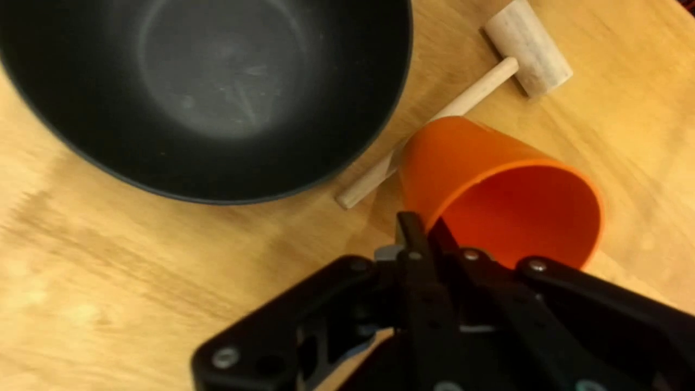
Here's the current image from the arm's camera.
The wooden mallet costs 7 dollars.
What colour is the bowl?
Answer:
The bowl is black.
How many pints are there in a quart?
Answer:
Two pints
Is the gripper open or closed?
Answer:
The gripper is closed.
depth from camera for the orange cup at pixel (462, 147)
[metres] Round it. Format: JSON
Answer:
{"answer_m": 0.18}
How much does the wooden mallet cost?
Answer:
7 dollars
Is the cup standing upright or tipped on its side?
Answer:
Tipped on its side
